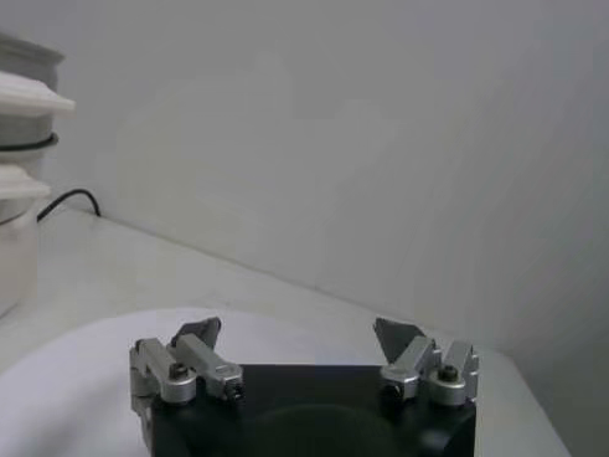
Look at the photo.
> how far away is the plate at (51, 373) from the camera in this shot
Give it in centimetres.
25.2 cm
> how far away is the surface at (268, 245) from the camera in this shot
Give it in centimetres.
58.7 cm
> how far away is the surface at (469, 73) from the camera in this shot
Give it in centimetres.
49.6 cm
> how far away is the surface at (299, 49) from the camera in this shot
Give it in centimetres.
52.6 cm
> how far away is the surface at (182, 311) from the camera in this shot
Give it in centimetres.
36.7 cm
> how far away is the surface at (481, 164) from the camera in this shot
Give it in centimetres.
51.4 cm
